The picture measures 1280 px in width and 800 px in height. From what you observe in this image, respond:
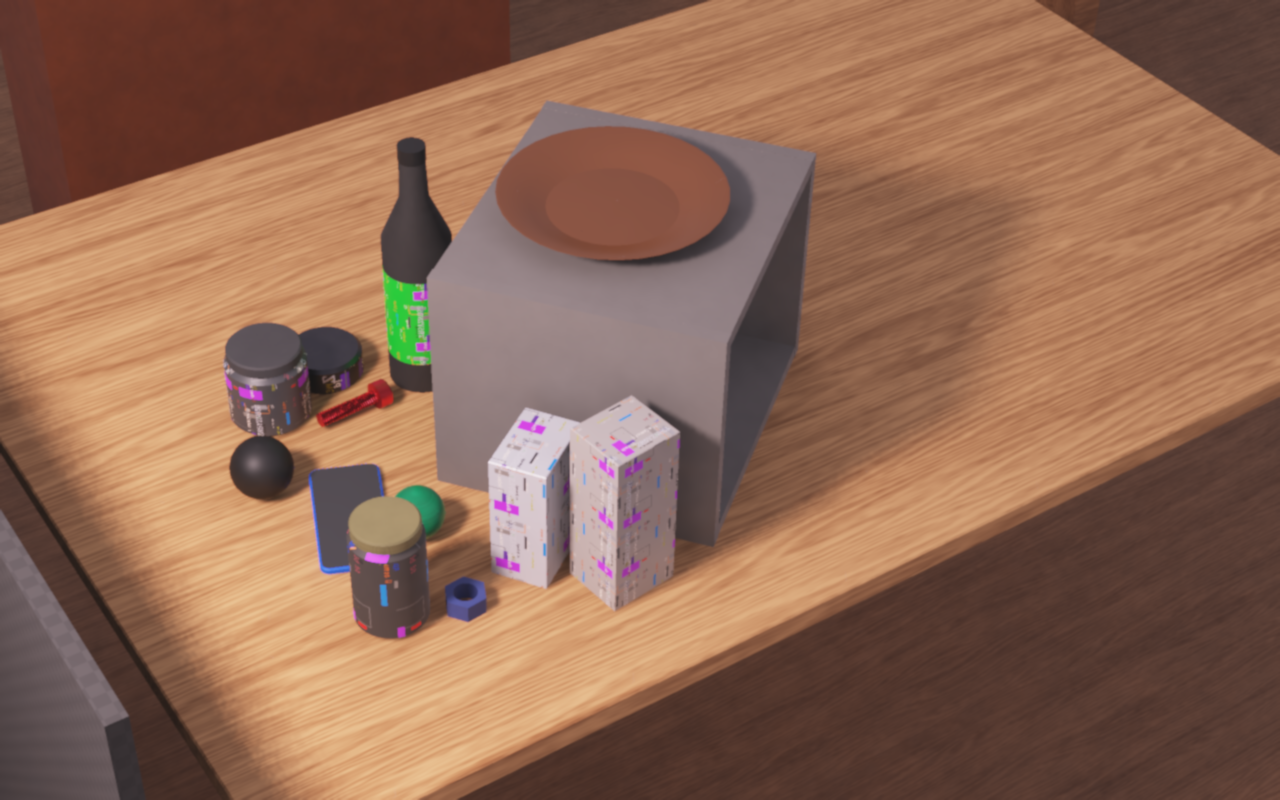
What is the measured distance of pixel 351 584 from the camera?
1.999 meters

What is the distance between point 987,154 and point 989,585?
0.836 metres

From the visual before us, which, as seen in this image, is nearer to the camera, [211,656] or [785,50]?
[211,656]

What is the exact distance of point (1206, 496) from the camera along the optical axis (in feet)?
11.254

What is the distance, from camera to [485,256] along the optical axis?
2.052 m

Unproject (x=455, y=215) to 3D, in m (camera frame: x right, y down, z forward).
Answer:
(-0.228, -0.228, 2.564)

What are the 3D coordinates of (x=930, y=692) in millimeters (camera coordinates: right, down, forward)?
(431, 434, 3086)

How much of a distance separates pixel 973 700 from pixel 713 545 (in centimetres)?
108.0

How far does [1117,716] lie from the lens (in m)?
3.059

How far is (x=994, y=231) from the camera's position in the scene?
256.5cm

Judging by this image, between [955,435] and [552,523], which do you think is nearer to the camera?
[552,523]

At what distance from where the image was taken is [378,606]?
198.4 centimetres

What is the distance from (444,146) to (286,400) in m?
0.585

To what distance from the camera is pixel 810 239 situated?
8.343ft

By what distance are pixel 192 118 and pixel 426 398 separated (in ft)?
3.976

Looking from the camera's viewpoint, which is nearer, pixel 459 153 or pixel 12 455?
pixel 12 455

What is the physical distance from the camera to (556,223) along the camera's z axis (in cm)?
209.0

